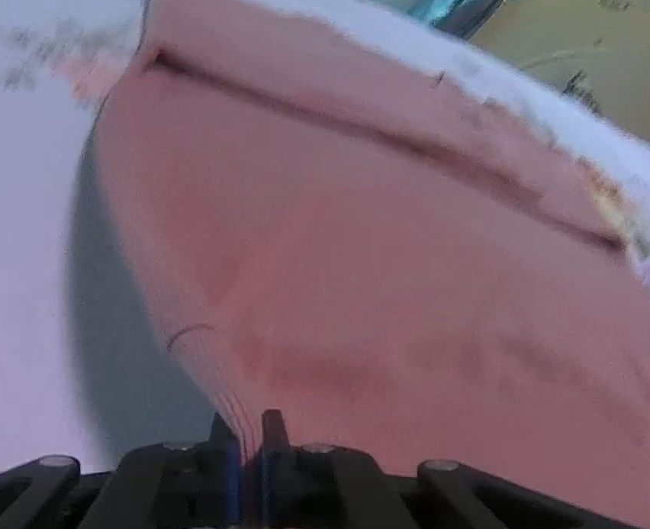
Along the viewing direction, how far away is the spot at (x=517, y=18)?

The camera is 161.0 cm from the spot at (x=517, y=18).

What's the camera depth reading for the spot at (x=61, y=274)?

Somewhere near 19.2 cm.

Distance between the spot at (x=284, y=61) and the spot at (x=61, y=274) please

It's about 28.6 cm.

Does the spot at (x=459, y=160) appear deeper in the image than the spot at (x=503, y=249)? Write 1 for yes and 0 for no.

1

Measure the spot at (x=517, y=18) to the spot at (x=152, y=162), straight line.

It's about 168.2 cm.

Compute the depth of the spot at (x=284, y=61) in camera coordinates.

It's roughly 42.0 cm from the lens.

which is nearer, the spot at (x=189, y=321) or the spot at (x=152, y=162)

That's the spot at (x=189, y=321).

